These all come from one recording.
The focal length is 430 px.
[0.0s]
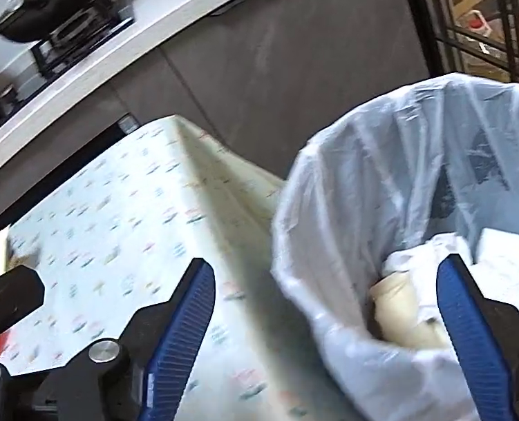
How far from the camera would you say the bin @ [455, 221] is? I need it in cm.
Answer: 43.5 cm
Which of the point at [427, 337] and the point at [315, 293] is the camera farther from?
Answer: the point at [427, 337]
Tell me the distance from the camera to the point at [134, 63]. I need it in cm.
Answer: 73.5 cm
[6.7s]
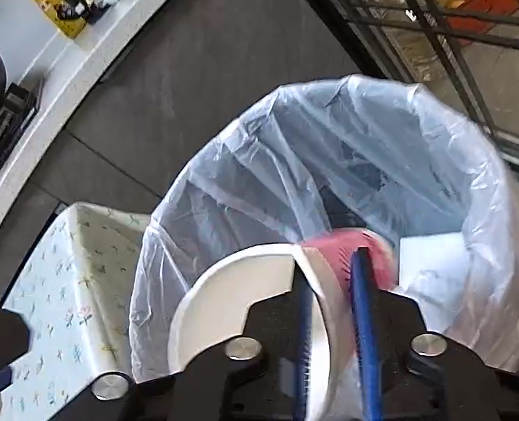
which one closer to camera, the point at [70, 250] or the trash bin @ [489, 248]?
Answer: the trash bin @ [489, 248]
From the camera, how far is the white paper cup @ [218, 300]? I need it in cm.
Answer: 14.3 cm
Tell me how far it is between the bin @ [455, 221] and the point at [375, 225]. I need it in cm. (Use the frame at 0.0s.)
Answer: 9.8 cm
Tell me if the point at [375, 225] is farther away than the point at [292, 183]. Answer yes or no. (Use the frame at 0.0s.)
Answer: yes
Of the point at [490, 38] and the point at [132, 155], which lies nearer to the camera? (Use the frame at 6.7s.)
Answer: the point at [490, 38]
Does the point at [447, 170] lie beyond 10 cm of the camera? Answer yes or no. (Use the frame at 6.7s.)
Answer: yes
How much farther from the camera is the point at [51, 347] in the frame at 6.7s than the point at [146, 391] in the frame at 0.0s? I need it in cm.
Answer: 29.8 cm
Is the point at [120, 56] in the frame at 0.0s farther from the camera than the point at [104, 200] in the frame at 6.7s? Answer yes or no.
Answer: no
